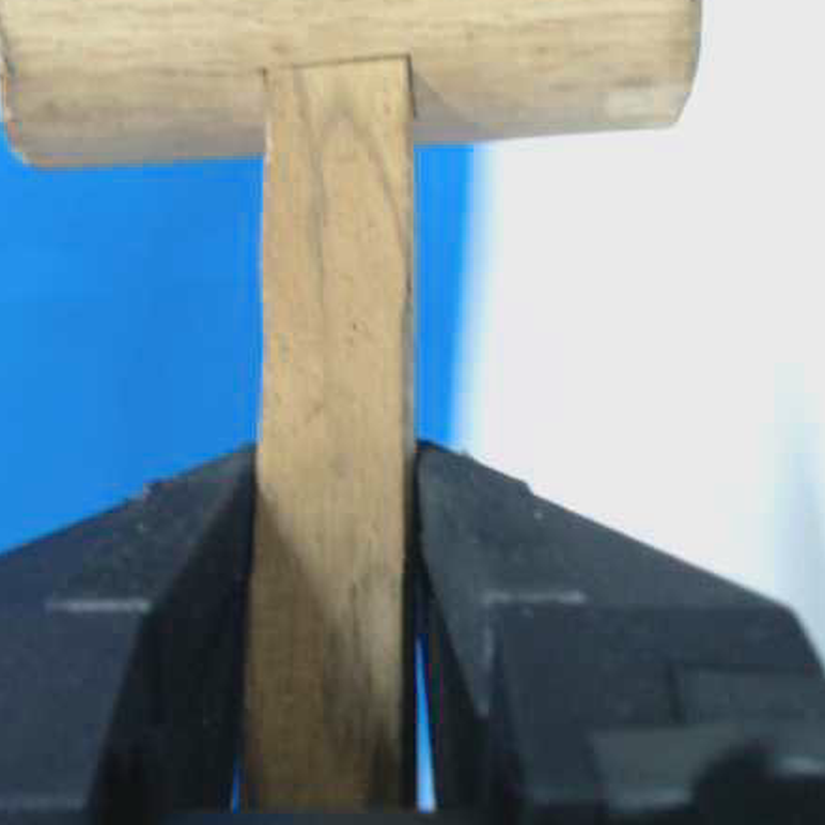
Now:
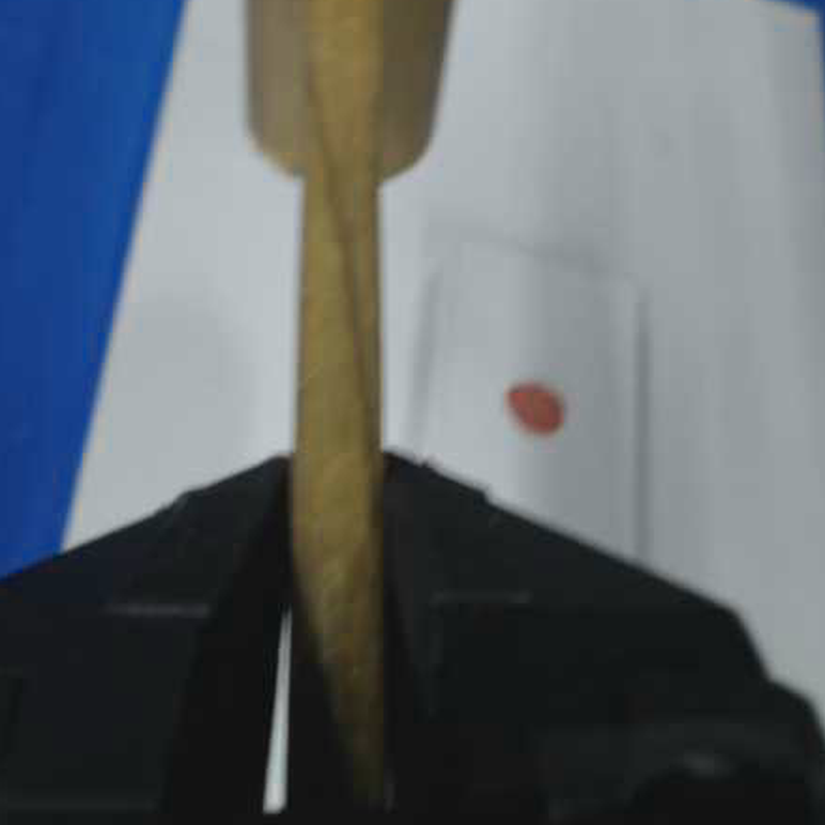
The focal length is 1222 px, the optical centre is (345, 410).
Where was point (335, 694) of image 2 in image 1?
moved
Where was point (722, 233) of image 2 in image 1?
out of view
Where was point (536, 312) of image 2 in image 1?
out of view
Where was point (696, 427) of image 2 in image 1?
out of view
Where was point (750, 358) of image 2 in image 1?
out of view
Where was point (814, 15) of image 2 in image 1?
out of view
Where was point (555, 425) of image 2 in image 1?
out of view
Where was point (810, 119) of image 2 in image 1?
out of view
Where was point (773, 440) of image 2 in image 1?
out of view
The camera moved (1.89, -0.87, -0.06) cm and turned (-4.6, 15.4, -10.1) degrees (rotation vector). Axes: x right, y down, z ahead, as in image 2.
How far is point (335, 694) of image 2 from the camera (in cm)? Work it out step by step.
In image 1: it moved, so can't triangulate
Depth ≈ 11.9 cm
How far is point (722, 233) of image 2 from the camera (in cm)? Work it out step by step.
In image 1: out of view, so can't triangulate
Depth ≈ 37.9 cm
